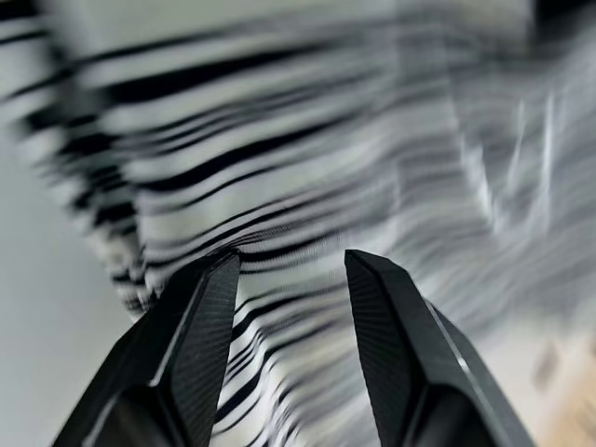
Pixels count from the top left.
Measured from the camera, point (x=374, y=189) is 113 millimeters away.
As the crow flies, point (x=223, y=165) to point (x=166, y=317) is 45 millimeters.
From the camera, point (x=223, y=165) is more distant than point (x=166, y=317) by 22 millimeters.
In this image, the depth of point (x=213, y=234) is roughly 91 millimeters.
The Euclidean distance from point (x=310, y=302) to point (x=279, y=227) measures 38 millimeters.
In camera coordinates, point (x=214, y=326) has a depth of 75 millimeters.
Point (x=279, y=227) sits 101 millimeters from the camera.
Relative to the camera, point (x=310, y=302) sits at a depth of 120 millimeters.
